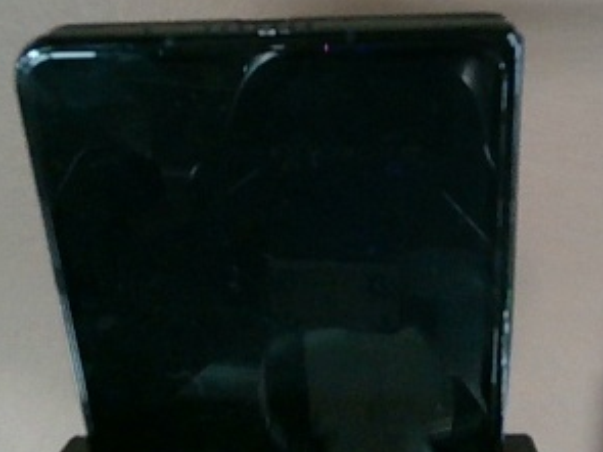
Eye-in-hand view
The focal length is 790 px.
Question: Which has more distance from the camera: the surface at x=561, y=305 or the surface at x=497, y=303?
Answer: the surface at x=561, y=305

